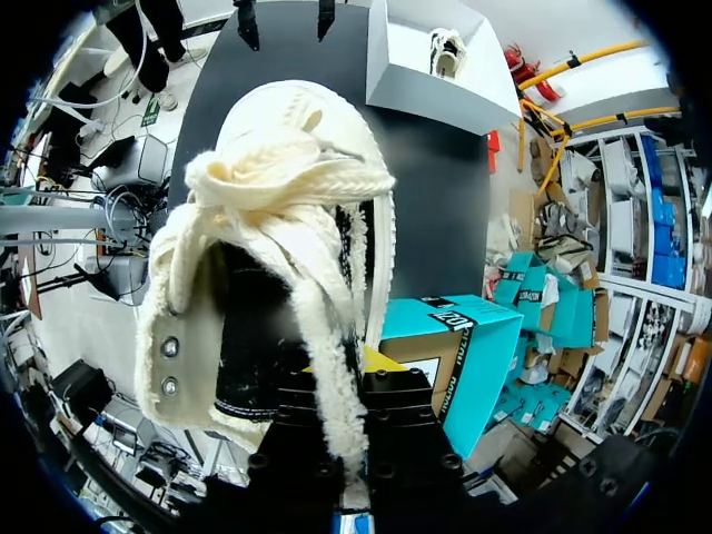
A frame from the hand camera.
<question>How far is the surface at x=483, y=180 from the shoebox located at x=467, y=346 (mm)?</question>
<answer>about 383 mm</answer>
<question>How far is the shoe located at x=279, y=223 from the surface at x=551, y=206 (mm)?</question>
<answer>about 1840 mm</answer>
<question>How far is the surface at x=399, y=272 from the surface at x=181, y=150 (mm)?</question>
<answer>about 500 mm</answer>
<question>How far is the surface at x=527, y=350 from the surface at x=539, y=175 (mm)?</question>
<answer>about 1384 mm</answer>
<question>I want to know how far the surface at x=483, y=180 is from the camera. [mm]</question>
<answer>about 462 mm</answer>
